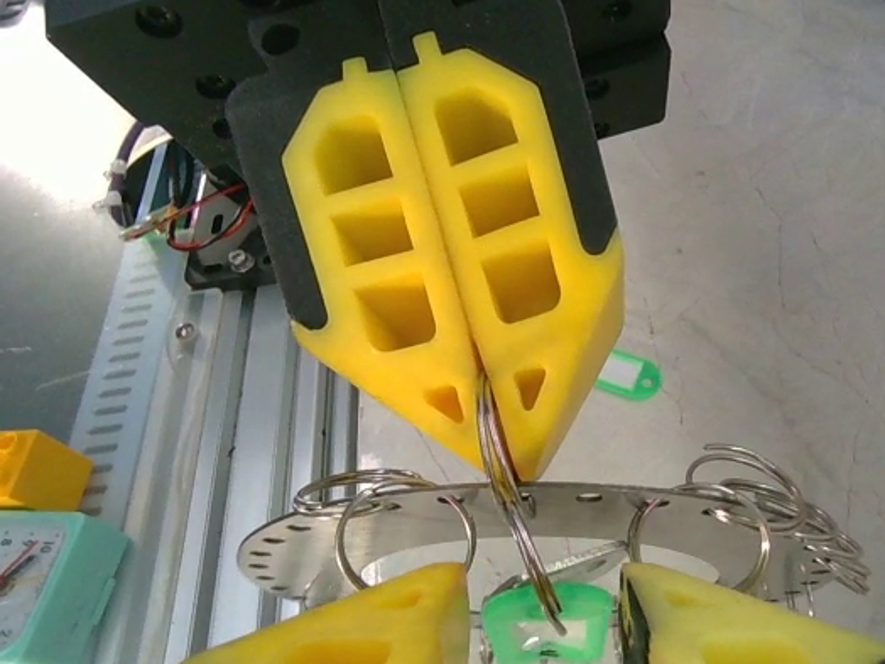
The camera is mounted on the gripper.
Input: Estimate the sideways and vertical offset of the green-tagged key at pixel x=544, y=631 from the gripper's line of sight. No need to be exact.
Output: 0 millimeters right and 15 millimeters down
